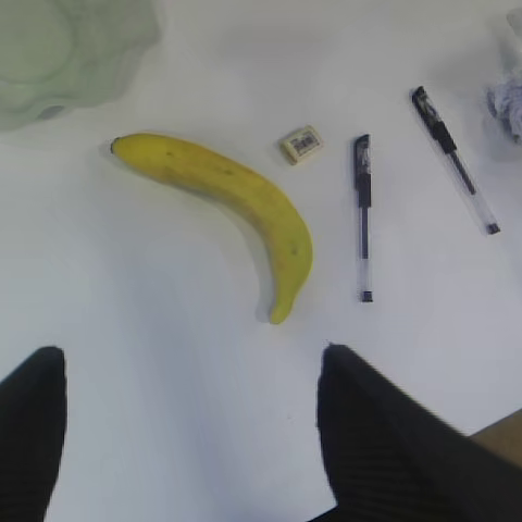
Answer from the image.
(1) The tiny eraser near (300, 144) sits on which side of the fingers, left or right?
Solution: right
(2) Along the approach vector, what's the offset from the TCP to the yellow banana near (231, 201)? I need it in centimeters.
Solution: 30.8
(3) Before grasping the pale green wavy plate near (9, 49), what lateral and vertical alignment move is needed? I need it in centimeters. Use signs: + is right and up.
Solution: -15.3, +6.2
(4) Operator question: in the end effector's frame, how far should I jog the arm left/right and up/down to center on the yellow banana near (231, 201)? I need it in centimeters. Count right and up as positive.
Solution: +3.3, -4.9
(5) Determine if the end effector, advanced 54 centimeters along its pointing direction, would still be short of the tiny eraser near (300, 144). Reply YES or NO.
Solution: NO.
